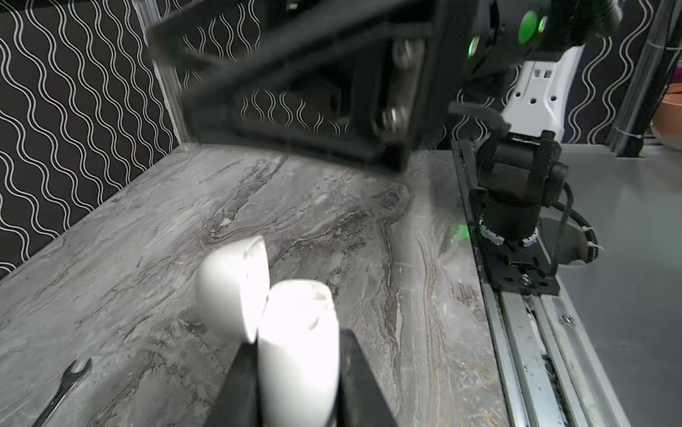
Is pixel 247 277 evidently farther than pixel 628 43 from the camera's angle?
No

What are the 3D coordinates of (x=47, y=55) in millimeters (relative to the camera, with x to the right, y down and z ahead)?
(-559, -278, 491)

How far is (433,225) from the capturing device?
512 millimetres

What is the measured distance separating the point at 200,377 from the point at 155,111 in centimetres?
68.8

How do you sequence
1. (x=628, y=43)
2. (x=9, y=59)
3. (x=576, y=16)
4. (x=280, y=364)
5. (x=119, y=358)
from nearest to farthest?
(x=280, y=364) < (x=576, y=16) < (x=119, y=358) < (x=9, y=59) < (x=628, y=43)

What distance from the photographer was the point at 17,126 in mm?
465

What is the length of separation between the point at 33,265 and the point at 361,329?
544mm

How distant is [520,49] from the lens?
17.6 centimetres

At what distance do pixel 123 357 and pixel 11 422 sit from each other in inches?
4.15

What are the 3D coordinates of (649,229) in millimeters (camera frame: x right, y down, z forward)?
(416, 15, 488)

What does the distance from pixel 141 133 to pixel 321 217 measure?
0.547 meters

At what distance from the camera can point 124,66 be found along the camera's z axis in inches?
25.58

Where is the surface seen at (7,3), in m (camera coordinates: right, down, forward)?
(-0.568, -0.330, 0.421)

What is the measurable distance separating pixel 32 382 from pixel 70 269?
0.593ft

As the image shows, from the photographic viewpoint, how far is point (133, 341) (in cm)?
36.9

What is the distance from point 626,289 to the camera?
413 millimetres

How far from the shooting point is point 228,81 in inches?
3.26

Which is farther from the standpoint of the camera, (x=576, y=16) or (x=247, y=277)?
(x=576, y=16)

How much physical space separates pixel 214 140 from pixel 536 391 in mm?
366

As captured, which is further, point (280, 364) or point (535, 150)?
point (535, 150)

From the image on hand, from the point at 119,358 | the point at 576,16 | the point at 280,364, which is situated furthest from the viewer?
the point at 119,358

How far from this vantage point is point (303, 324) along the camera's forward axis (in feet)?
0.257

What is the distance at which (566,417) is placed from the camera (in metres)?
0.322
